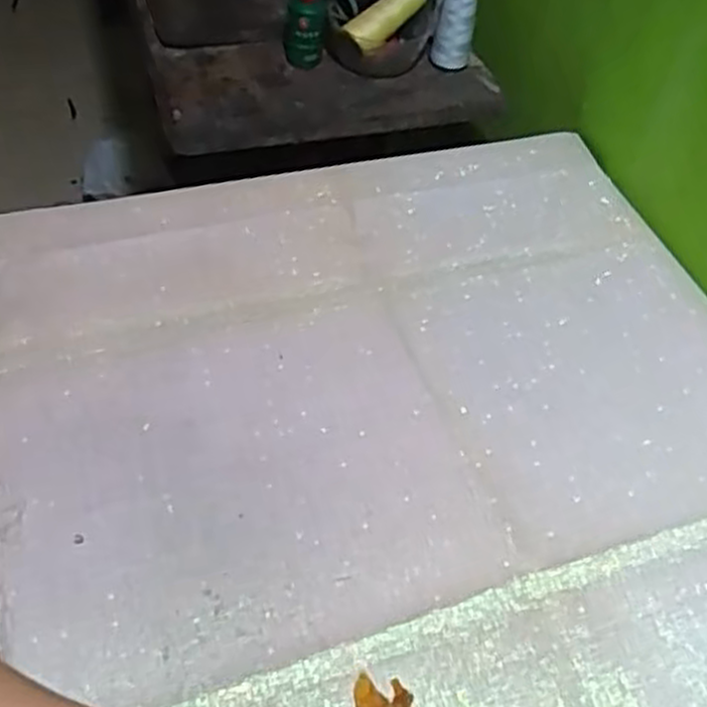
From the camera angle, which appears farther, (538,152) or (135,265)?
(538,152)

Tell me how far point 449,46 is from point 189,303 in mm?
441

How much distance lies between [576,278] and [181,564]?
409 mm

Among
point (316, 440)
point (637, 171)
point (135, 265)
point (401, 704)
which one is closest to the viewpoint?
point (401, 704)

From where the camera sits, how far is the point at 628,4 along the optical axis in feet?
2.356

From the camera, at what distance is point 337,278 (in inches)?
27.40

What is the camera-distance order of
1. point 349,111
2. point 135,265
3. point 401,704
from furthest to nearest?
1. point 349,111
2. point 135,265
3. point 401,704

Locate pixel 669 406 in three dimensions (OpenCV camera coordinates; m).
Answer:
(0.249, 0.039, 0.647)

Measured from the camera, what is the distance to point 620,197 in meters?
0.779

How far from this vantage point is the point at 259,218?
0.725 meters

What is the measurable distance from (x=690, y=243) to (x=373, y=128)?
1.135 feet

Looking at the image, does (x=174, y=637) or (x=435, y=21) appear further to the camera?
(x=435, y=21)

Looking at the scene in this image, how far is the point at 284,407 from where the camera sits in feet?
2.046

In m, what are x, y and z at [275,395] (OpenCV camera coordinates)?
(-0.060, 0.030, 0.628)

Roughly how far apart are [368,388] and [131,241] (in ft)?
0.814

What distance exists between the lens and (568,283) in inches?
28.06

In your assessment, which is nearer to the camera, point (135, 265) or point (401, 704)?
point (401, 704)

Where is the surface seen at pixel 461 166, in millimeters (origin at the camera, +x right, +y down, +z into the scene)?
(108, -186, 780)

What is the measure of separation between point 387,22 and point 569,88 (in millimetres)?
211

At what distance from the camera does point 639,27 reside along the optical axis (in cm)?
71.0

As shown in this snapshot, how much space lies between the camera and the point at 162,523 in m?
0.560

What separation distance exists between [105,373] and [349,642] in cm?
26.4

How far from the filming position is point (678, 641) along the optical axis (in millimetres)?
537
